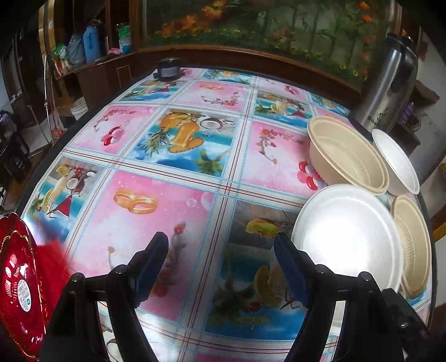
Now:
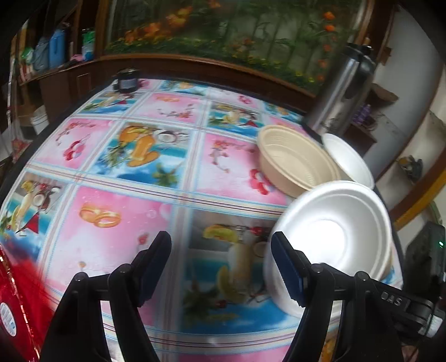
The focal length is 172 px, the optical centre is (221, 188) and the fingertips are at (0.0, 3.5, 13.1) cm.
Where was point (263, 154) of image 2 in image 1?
[314, 146]
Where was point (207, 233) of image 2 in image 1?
[249, 227]
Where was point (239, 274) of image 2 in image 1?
[277, 276]
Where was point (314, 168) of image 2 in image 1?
[363, 165]
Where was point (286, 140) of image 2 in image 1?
[335, 133]
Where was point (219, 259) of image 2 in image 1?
[261, 257]
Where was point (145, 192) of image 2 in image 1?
[186, 179]
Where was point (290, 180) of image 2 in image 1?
[342, 176]
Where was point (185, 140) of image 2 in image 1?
[231, 127]
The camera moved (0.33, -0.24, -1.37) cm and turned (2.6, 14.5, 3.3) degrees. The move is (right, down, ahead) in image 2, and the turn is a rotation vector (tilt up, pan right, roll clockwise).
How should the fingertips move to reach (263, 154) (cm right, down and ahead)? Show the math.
Match in image 1: (314, 146)
Lens distortion: too large to triangulate
Estimated depth ≈ 19.8 cm
Right of the camera ≈ 5.0 cm
Down from the camera ≈ -4.0 cm
Offset = (right, down, depth) - fingertips = (5.0, -4.0, 19.8) - (0.0, 3.5, 13.1) = (5.0, -7.5, 6.7) cm
Between the fingers? no
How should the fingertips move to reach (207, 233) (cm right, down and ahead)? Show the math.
Match in image 1: (249, 227)
Lens distortion: small
Corrected for the turn = (249, 227) rotated by (-2.6, -14.5, -3.3) degrees = (208, 234)
Shift in x = 208 - 207 = 1 px, too small to triangulate
Estimated depth ≈ 16.4 cm
Right of the camera = (x - centre x) · depth / focal length = (207 - 221) · 16.4 / 172 = -1.3 cm
Down from the camera = (y - centre y) · depth / focal length = (233 - 188) · 16.4 / 172 = 4.3 cm
Offset = (right, down, depth) - fingertips = (-1.3, 4.3, 16.4) - (0.0, 3.5, 13.1) = (-1.3, 0.8, 3.3) cm
Between the fingers? no
